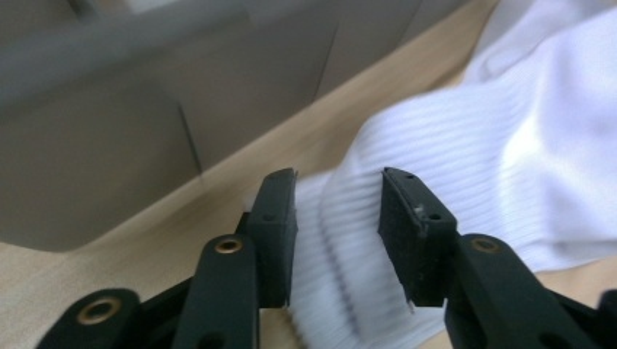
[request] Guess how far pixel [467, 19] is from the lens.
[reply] Approx. 0.205 metres
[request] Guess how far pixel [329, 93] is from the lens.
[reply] Approx. 0.157 metres
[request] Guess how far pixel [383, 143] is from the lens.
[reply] Approx. 0.104 metres
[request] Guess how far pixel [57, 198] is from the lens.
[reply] Approx. 0.080 metres
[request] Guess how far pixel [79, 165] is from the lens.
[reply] Approx. 0.074 metres
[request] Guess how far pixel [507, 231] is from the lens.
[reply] Approx. 0.126 metres
